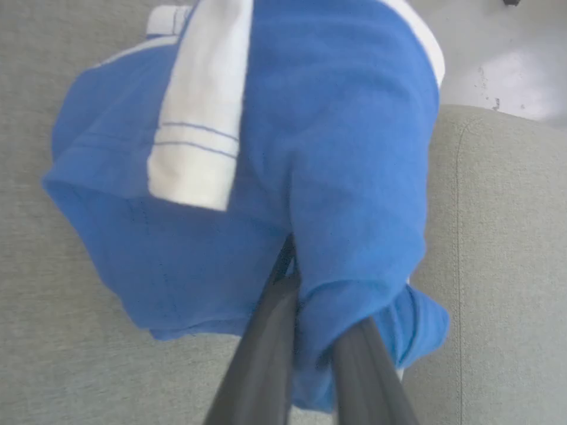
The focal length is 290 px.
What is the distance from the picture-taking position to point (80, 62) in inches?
5.31

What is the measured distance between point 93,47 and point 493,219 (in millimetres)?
386

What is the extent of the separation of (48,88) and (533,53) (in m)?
1.411

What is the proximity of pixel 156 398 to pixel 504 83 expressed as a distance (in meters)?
1.193

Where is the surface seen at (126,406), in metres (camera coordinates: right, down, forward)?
(-0.075, 0.093, 0.141)

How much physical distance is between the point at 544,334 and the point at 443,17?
0.836 metres

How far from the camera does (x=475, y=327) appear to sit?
30.8 cm

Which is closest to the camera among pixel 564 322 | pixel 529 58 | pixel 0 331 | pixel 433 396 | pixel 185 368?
pixel 0 331

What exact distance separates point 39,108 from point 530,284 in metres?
0.487

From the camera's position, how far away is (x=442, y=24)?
77.5 centimetres

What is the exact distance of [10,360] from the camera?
0.401 feet

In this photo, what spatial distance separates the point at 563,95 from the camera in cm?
105.3

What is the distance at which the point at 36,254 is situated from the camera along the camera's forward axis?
0.127 m

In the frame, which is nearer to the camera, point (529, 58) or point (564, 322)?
point (564, 322)

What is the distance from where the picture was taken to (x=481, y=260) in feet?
1.026

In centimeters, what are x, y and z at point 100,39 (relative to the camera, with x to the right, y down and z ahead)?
(-8.6, -8.2, 13.9)

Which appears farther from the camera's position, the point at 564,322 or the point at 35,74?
the point at 564,322

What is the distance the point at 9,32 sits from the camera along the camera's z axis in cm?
12.3

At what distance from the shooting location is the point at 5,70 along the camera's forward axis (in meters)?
0.122

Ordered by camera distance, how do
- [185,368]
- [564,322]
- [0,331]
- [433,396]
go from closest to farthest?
[0,331]
[185,368]
[433,396]
[564,322]

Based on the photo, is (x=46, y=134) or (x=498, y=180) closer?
(x=46, y=134)

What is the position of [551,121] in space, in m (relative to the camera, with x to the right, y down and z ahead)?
(1.007, -0.343, 1.008)

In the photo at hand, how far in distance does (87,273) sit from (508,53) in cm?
126.6
